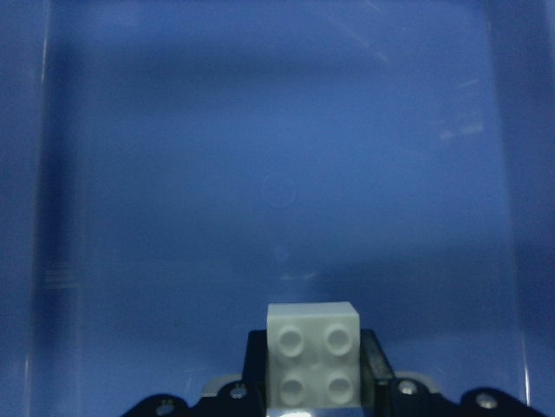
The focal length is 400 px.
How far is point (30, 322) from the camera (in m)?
0.17
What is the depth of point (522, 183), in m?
0.18
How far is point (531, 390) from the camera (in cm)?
17.4
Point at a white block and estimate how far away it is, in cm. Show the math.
Location: (313, 338)
Edge pixels: (269, 355), (358, 355)
Size in pixels = 358 - 269 = 89 px
Real size ≈ 3.0 cm
Depth = focal length · real size / size in pixels = 400 · 3.0 / 89 = 13.5 cm
